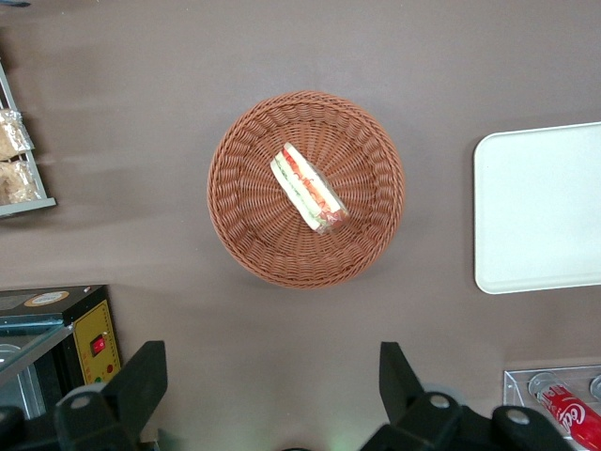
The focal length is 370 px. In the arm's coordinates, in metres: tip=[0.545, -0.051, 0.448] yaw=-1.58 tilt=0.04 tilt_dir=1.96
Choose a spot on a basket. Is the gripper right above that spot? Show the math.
Basket: at (261, 229)
Going straight down, the gripper lands at: (305, 212)
Error right in the picture ≈ -0.072 m
Error up in the picture ≈ -0.026 m
Picture right, in the arm's axes = (cos(yaw), sin(yaw)) = (cos(-1.58), sin(-1.58)) = (-0.009, -1.000)
Picture up, in the arm's axes = (-sin(yaw), cos(yaw)) = (1.000, -0.009)
Move = error right * picture right + error up * picture up = -0.072 * (-0.009, -1.000) + (-0.026) * (1.000, -0.009) = (-0.025, 0.072) m
New position = tip + move = (0.545, -0.051) + (-0.025, 0.072) = (0.520, 0.021) m
Distance to move = sqrt((-0.025)^2 + 0.072^2) = 0.076 m
Lined up (within 0.02 m)? 0.076 >= 0.02, so no
